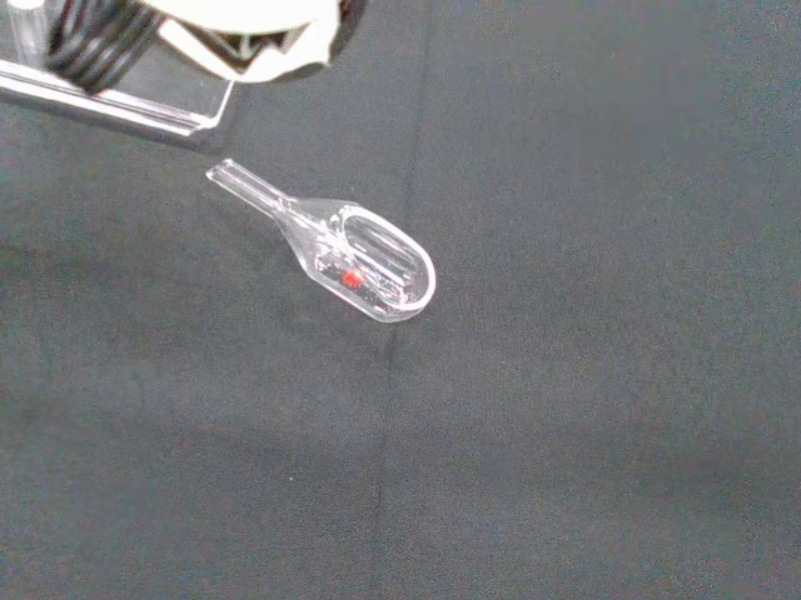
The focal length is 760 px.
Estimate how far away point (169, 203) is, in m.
0.319
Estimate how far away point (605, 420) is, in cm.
31.7
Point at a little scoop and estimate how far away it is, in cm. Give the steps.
Pixel: (357, 258)
Endpoints: (219, 164), (429, 303)
Span in pixels = sqrt((429 - 219)^2 + (303 - 164)^2) = 252 px
True span: about 10.6 cm
Depth = focal length * true span / span in pixels = 760 * 10.6 / 252 = 32.0 cm
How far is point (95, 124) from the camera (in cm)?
33.2
